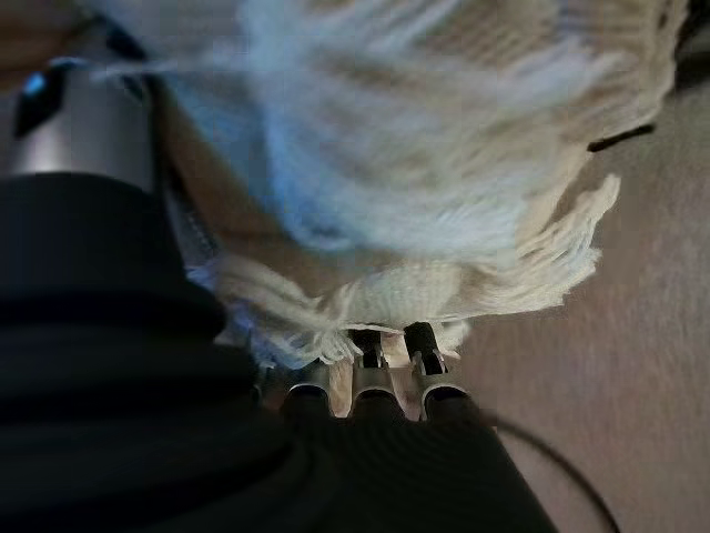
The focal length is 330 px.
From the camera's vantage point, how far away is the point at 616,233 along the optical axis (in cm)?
27.8

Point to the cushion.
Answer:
(444, 167)

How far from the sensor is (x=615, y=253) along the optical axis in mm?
282

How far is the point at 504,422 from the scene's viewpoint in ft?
1.171

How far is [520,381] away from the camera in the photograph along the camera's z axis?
0.339 meters

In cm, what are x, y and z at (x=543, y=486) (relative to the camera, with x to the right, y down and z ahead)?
(24.2, 24.2, 36.4)

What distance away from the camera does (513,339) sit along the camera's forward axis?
1.075 ft

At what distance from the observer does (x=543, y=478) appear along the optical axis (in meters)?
0.362

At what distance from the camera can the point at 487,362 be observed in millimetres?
341

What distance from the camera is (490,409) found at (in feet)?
1.172
